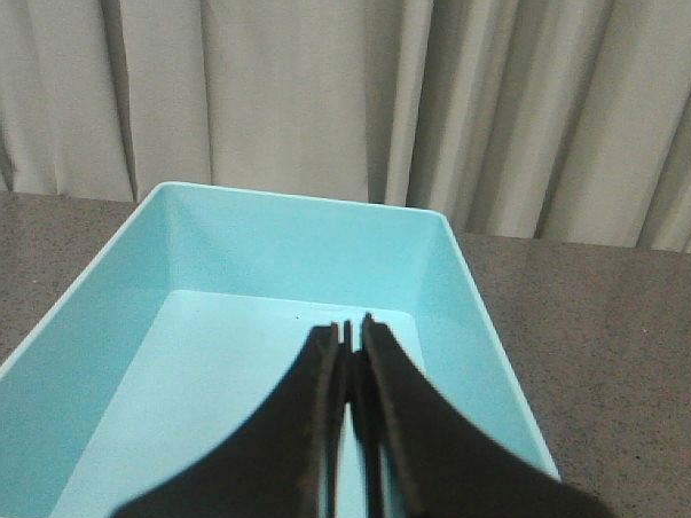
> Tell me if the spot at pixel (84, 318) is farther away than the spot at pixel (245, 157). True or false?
False.
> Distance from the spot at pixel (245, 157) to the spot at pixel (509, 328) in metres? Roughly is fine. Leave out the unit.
0.35
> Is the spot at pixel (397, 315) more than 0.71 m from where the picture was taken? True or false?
False.
